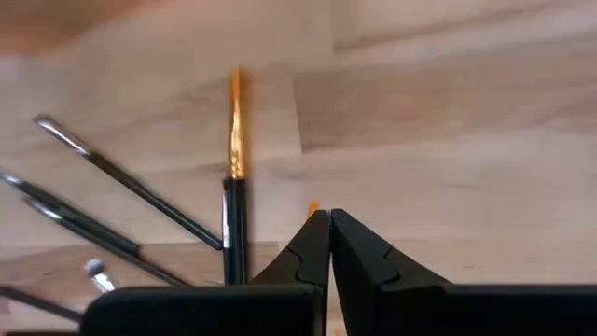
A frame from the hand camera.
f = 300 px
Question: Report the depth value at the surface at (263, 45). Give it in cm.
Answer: 14.8 cm

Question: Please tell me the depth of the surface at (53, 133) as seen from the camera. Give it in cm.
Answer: 19.9 cm

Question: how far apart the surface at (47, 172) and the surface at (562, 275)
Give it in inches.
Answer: 11.7 in

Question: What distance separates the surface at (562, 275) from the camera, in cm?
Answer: 12.2 cm

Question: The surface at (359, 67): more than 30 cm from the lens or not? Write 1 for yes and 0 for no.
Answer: 0

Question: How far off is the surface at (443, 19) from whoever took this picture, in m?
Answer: 0.123 m

